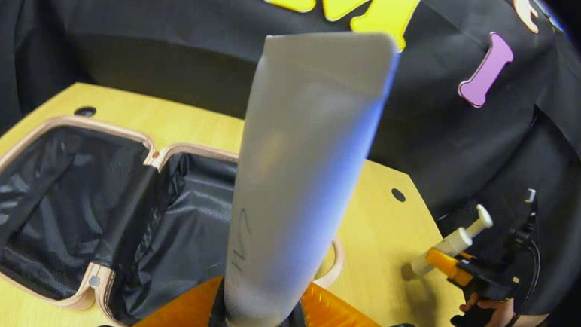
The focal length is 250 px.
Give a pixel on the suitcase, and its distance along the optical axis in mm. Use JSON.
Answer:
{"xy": [96, 218], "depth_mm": 185}

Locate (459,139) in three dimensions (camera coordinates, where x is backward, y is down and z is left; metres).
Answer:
(-0.647, -0.100, -0.567)

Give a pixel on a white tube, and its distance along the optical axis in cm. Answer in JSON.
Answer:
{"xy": [299, 181], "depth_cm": 5.7}

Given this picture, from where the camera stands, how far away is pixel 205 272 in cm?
24.4

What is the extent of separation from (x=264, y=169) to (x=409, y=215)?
2.021 feet

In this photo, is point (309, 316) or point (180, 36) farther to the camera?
point (180, 36)

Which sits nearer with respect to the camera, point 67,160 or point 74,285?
point 74,285

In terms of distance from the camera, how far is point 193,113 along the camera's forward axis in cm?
52.1

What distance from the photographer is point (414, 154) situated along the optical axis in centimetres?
68.0

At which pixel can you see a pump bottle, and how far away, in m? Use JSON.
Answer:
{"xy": [454, 245], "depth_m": 0.283}

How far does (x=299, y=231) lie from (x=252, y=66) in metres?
0.49

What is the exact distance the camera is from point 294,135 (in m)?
0.06

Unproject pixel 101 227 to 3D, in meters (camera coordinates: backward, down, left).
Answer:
(-0.180, 0.074, 0.193)

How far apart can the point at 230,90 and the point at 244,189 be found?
0.50 meters

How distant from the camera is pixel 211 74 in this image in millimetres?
477

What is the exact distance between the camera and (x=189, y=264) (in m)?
0.24

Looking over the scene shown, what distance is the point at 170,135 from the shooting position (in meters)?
0.43

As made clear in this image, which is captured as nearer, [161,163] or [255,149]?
[255,149]

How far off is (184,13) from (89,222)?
1.555 ft

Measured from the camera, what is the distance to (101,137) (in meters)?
0.27
